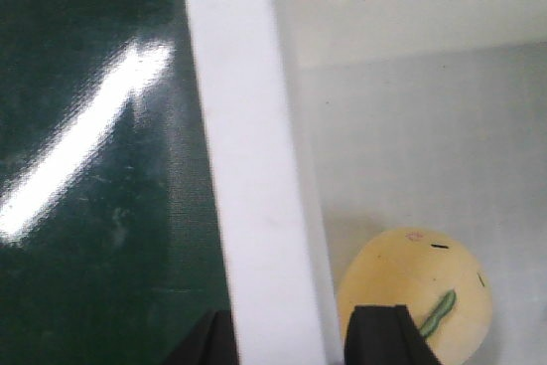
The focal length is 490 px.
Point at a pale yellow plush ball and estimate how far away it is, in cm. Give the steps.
Pixel: (418, 269)
Endpoints: (347, 270), (492, 317)
Size in pixels = √((492 − 347)² + (317 − 270)²) = 152 px
Physical size ≈ 7.1 cm
Depth = focal length × physical size ÷ size in pixels = 490 × 7.1 ÷ 152 = 22.9 cm
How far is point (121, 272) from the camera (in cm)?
33.4
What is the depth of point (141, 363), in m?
0.324
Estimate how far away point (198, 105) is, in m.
0.360
